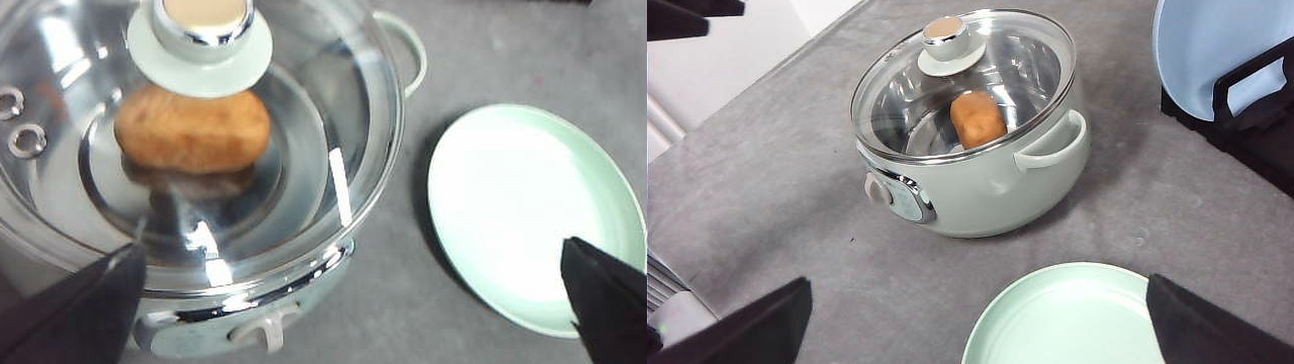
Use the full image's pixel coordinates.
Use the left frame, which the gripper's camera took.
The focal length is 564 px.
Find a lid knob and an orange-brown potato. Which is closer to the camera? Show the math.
Lid knob: pixel (204, 13), depth ≈ 26.9 cm
Orange-brown potato: pixel (191, 130), depth ≈ 34.1 cm
Compare the depths: 26.9 < 34.1
Closer: lid knob
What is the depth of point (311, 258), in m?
0.285
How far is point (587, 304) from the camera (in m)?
0.102
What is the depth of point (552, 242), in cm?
48.6
